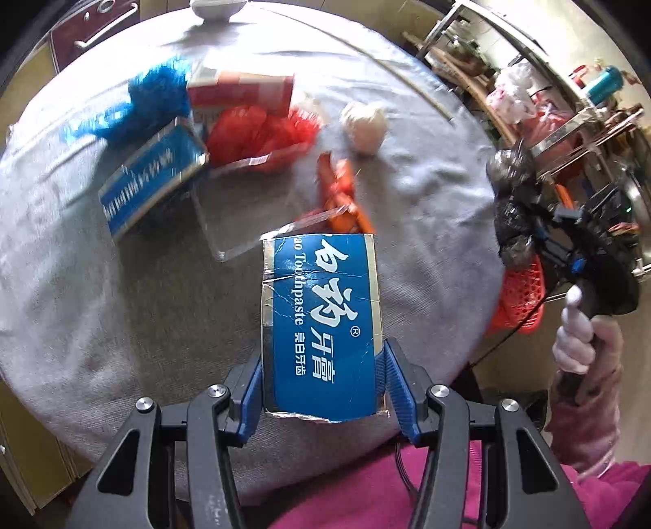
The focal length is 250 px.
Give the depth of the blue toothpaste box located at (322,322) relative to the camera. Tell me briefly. Approximately 10.3 centimetres.
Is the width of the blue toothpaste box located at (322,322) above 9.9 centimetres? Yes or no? no
